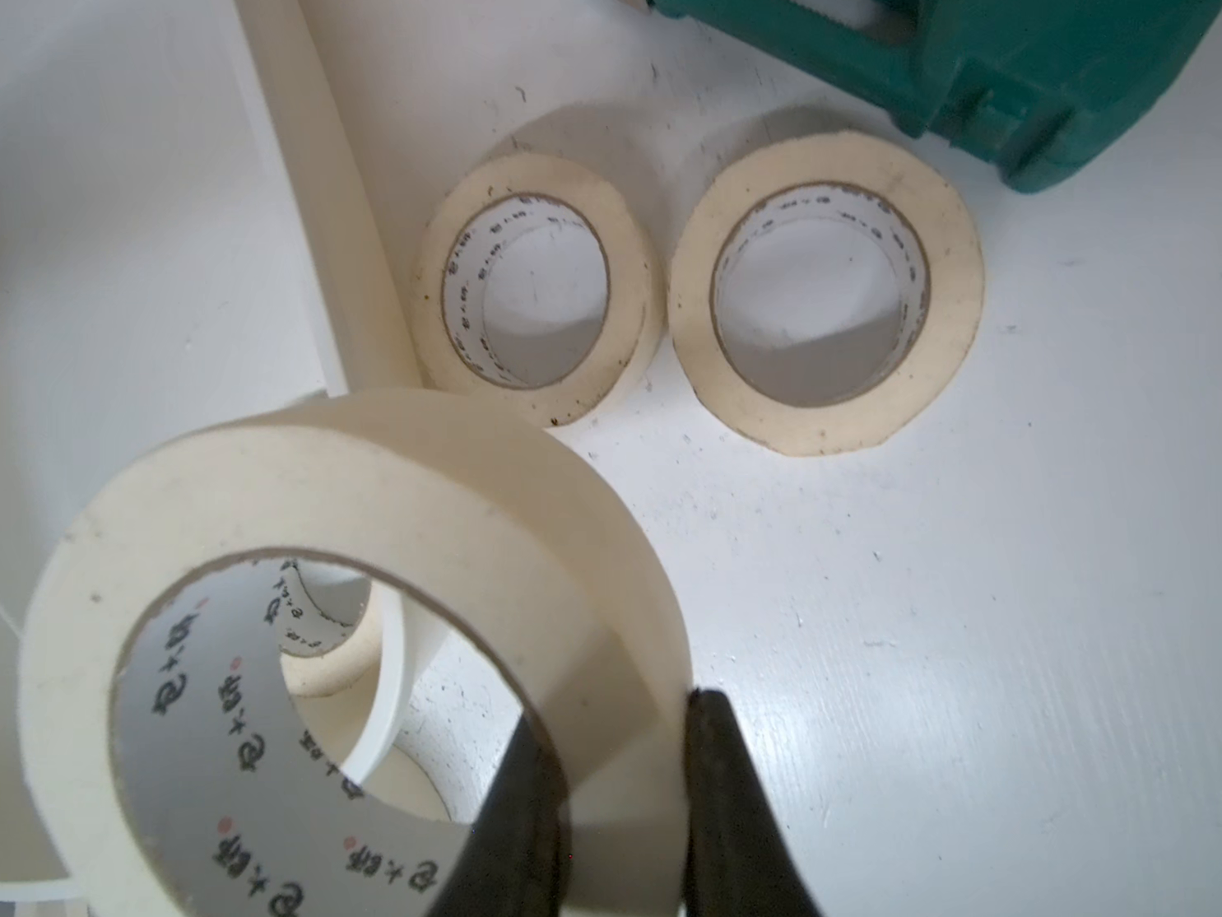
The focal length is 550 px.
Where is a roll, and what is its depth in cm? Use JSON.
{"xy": [849, 179], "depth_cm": 20.9}
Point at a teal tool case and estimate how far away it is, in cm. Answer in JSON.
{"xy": [1057, 29], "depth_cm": 17.9}
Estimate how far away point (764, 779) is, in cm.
25.7
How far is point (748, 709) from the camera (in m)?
0.258
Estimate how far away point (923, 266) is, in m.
0.205
